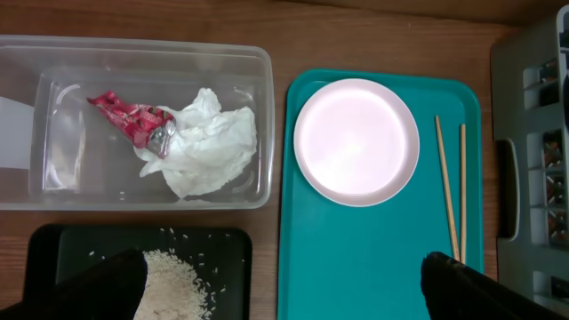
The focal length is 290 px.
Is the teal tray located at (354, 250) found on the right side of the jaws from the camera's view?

yes

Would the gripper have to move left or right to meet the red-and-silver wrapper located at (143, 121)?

left

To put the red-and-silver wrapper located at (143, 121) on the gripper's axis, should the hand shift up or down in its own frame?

down

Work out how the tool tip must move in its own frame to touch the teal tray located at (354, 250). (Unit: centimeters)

10.0 right, 23.0 down, 25.1 forward

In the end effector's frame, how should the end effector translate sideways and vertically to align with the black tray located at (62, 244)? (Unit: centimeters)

30.0 left, 19.7 down

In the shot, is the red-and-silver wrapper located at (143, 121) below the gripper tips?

no

